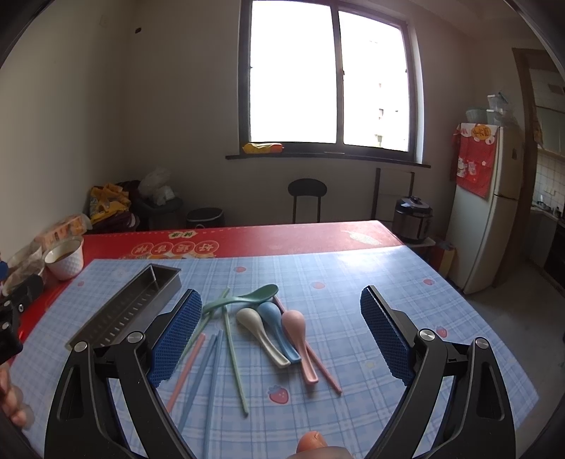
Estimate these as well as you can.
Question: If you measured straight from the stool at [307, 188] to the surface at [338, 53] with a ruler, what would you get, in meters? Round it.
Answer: Approximately 1.09 m.

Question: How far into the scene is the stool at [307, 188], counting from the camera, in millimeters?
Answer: Approximately 1333 mm.

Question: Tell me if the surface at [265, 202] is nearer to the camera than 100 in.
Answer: Yes.

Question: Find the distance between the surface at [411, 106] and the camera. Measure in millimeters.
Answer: Approximately 1326 mm.

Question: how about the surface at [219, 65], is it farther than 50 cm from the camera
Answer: Yes.

